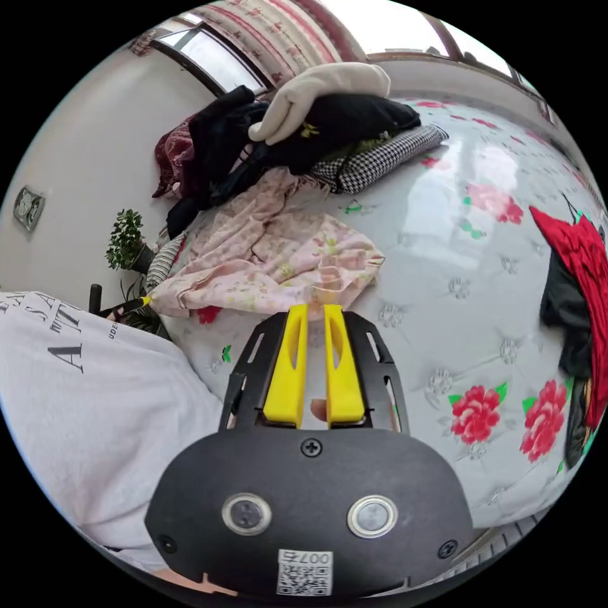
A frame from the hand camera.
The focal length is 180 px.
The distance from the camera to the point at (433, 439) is 169 mm.
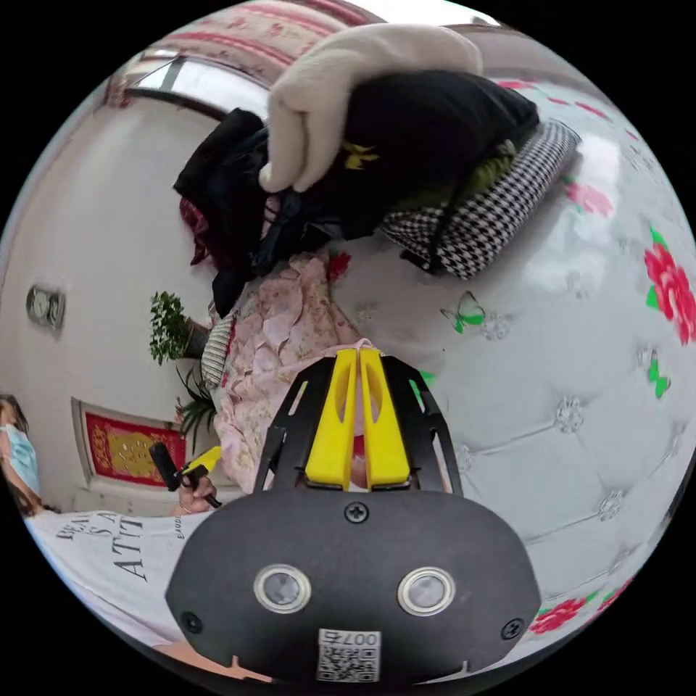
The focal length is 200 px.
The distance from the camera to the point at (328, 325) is 388 mm.
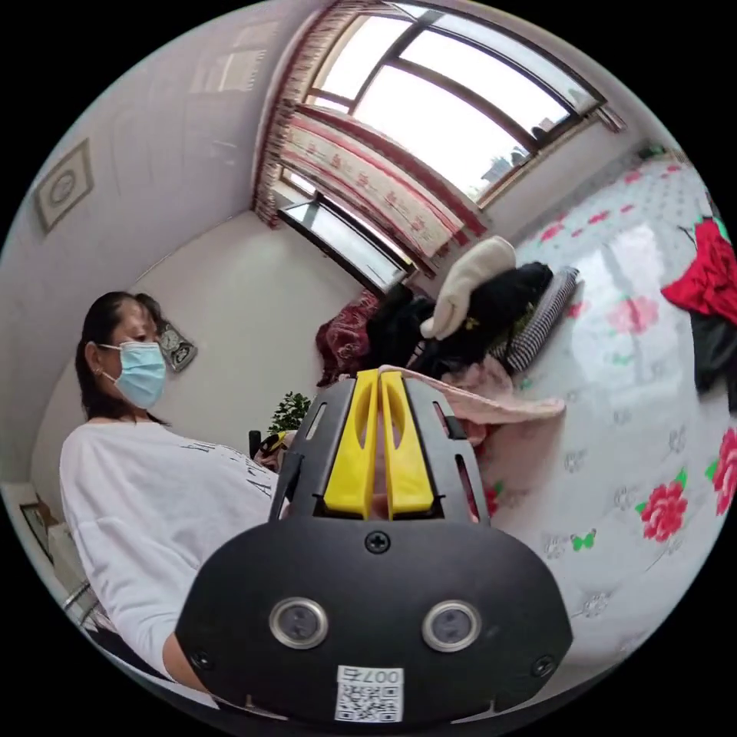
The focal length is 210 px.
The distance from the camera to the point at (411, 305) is 876 mm.
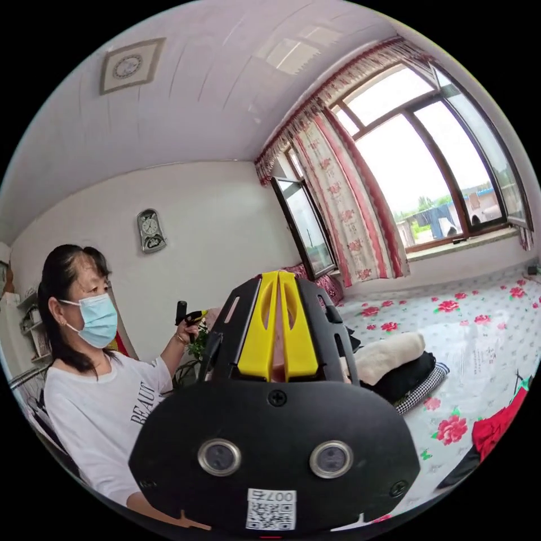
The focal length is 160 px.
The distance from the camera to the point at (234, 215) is 2057 mm.
